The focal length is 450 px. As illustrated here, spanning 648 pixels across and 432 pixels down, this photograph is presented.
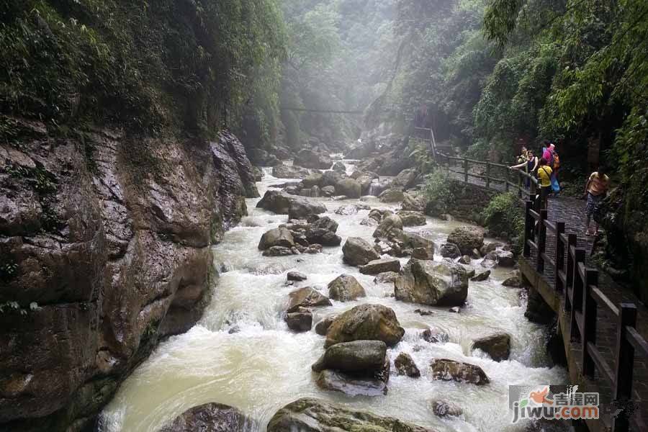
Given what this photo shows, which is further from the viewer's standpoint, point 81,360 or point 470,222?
point 470,222

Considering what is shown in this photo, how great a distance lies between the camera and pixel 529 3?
15711 mm

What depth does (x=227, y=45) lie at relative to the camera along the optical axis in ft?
41.1

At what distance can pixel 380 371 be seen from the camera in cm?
702

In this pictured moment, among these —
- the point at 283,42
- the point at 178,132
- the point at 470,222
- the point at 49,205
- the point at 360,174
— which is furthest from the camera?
the point at 360,174

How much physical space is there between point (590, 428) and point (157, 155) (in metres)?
8.71

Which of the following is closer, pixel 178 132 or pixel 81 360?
pixel 81 360

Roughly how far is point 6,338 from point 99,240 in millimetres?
1862

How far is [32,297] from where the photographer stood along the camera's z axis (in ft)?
17.1

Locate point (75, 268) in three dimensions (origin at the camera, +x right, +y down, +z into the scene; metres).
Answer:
(-3.18, 0.68, 5.72)

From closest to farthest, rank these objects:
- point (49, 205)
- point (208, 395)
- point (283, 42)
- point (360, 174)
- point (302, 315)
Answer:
point (49, 205)
point (208, 395)
point (302, 315)
point (283, 42)
point (360, 174)

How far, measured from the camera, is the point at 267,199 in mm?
18750

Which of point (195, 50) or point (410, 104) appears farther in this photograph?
point (410, 104)

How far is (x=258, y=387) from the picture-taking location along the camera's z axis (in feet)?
23.1

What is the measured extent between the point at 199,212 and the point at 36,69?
4.46m

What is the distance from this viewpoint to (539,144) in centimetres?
1588

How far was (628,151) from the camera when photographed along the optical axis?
6.99 meters

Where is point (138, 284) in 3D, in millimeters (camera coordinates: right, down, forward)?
(-3084, 1144, 7445)

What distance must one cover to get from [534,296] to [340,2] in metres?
53.8

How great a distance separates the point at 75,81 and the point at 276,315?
5685 millimetres

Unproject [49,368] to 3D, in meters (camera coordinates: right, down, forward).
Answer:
(-3.28, 1.82, 5.34)

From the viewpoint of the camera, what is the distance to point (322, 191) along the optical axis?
75.0 feet

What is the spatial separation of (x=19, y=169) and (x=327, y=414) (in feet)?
15.9
